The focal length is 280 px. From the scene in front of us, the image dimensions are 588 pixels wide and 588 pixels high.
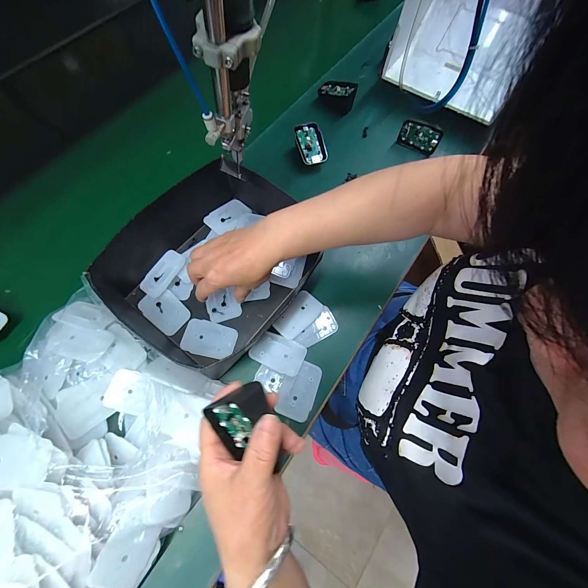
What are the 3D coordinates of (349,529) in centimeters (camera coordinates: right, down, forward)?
(17.7, 75.4, 88.6)

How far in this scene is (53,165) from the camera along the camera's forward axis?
0.67 metres

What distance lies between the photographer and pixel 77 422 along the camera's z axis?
316mm

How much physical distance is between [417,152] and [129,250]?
49.9 cm

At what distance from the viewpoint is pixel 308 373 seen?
0.36m

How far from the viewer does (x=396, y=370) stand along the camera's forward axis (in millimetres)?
291

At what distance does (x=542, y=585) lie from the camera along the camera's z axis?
0.449 ft

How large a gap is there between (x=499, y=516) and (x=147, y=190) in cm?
92.4

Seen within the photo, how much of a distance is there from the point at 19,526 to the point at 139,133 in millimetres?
717

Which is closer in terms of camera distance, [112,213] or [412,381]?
[412,381]

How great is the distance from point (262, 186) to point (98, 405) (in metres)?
0.34

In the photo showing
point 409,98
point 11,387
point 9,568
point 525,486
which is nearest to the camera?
point 525,486

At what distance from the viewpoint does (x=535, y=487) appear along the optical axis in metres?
0.16

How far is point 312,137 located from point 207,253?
11.81 inches

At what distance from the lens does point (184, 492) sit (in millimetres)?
282

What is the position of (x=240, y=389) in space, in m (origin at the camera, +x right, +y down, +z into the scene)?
(-0.047, 0.084, 0.243)

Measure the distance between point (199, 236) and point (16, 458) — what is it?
31.6 centimetres

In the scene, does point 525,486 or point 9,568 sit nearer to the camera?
point 525,486

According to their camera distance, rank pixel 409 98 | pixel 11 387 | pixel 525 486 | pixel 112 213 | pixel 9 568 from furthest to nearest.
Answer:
pixel 112 213, pixel 409 98, pixel 11 387, pixel 9 568, pixel 525 486

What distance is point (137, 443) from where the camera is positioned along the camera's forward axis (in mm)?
306

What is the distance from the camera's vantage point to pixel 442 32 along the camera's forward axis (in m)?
0.52

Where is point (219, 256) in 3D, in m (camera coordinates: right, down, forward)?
(-0.081, -0.041, 0.301)

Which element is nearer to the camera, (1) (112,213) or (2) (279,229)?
(2) (279,229)
